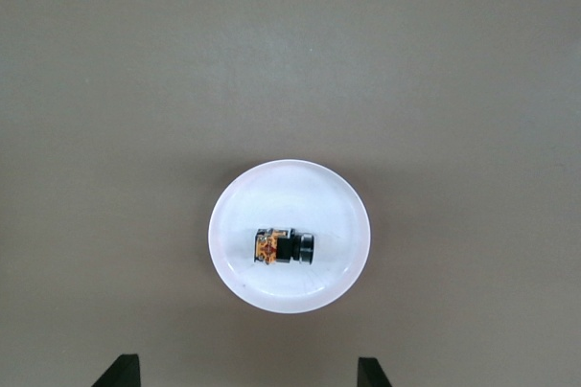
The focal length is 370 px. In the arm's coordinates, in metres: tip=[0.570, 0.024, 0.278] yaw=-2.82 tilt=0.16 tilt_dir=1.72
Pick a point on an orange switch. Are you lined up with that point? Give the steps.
Orange switch: at (281, 247)
Spot straight below the gripper: (271, 219)
Offset right in the picture ≈ 0.012 m
Offset up in the picture ≈ -0.026 m
Picture right, in the arm's axes = (cos(yaw), sin(yaw)) = (cos(-2.82), sin(-2.82)) = (-0.949, -0.316)
Picture up, in the arm's axes = (-sin(yaw), cos(yaw)) = (0.316, -0.949)
Move = offset right × picture right + offset up × picture up = 0.012 × (-0.949, -0.316) + (-0.026) × (0.316, -0.949) = (-0.020, 0.021) m
Goal = tip + move = (0.570, 0.024) + (-0.020, 0.021) = (0.550, 0.045) m
Distance to move = √((-0.020)² + 0.021²) = 0.029 m
Lined up (within 0.02 m)? 0.029 ≥ 0.02, so no
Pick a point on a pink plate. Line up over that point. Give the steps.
Pink plate: at (336, 197)
Spot straight below the gripper: (271, 219)
Offset right in the picture ≈ 0.075 m
Offset up in the picture ≈ 0.025 m
Picture right, in the arm's axes = (cos(yaw), sin(yaw)) = (cos(-2.82), sin(-2.82)) = (-0.949, -0.316)
Picture up, in the arm's axes = (-sin(yaw), cos(yaw)) = (0.316, -0.949)
Move = offset right × picture right + offset up × picture up = 0.075 × (-0.949, -0.316) + 0.025 × (0.316, -0.949) = (-0.063, -0.047) m
Goal = tip + move = (0.570, 0.024) + (-0.063, -0.047) = (0.507, -0.023) m
Distance to move = √((-0.063)² + (-0.047)²) = 0.079 m
Lined up before moving (within 0.02 m)? 0.079 ≥ 0.02, so no
